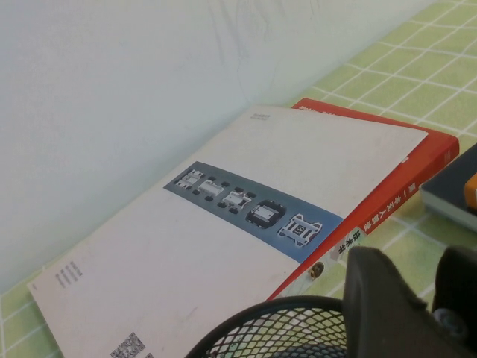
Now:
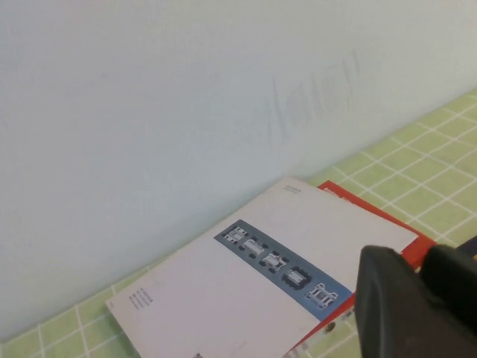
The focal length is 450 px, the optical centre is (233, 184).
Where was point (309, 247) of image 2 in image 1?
[282, 174]
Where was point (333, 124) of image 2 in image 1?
[304, 30]
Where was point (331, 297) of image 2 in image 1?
[313, 229]
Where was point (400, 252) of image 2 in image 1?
[404, 160]
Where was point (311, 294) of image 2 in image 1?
[286, 230]
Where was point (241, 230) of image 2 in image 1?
[197, 173]
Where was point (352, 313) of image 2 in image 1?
[345, 248]
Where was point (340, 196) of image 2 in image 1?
[320, 111]
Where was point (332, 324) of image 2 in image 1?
[319, 265]
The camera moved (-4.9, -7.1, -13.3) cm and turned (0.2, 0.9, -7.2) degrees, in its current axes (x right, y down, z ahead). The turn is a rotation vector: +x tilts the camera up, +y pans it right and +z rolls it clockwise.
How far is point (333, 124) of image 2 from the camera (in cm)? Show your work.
Same point in image 1: (304, 30)
Lens distortion: small
Corrected for the turn = (304, 30) rotated by (-0.2, -0.9, 7.2) degrees = (315, 42)
Shift in y = 42 - 124 = -82 px
Pixels from centre = 42 - 184 = -142 px
Depth = (focal length * move down - pixels from centre * move ahead) / shift = (450 * (-7.1) - (-142) * (-13.3)) / (-82) = (-3195 - 1888.6) / (-82) = -5083.6 / (-82) = 62.0 cm
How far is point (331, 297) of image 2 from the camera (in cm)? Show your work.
Same point in image 1: (313, 229)
Lens distortion: small
Corrected for the turn = (313, 229) rotated by (-0.2, -0.9, 7.2) degrees = (299, 240)
Shift in y = 240 - 297 = -57 px
Pixels from centre = 240 - 184 = 56 px
Depth = (focal length * move down - pixels from centre * move ahead) / shift = (450 * (-7.1) - 56 * (-13.3)) / (-57) = (-3195 - (-744.8)) / (-57) = -2450.2 / (-57) = 43.0 cm
